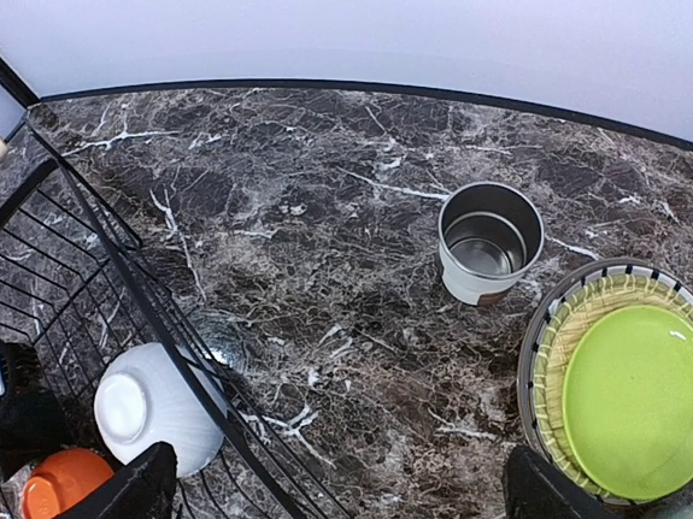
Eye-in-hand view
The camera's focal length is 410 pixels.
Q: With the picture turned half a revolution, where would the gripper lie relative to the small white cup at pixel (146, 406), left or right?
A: left
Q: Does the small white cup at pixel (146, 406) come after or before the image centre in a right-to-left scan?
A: after
